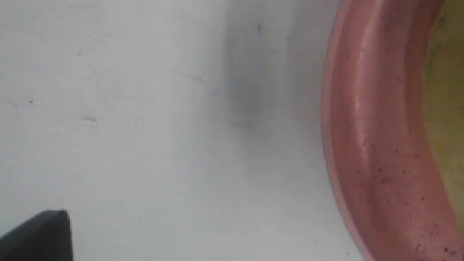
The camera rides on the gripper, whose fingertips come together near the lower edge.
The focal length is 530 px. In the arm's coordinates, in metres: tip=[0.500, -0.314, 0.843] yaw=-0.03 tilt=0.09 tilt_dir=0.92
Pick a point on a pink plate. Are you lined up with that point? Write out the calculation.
Pink plate: at (385, 181)
Spot straight below the gripper: (255, 123)
Gap right in the image: about 0.049 m
Gap up in the image: about -0.020 m
Image right, in the arm's axes = (cos(yaw), sin(yaw)) = (cos(-0.03), sin(-0.03)) = (1.000, -0.030)
Image up, in the arm's axes = (-sin(yaw), cos(yaw)) = (0.030, 1.000)
Move = gap right * image right + gap up * image up = 0.049 * (1.000, -0.030) + (-0.020) * (0.030, 1.000) = (0.048, -0.021) m
Target = tip + move = (0.500, -0.314) + (0.048, -0.021) = (0.548, -0.335) m
Length of the move = sqrt(0.048^2 + (-0.021)^2) = 0.052 m
Lined up (within 0.02 m)? 0.052 >= 0.02, so no
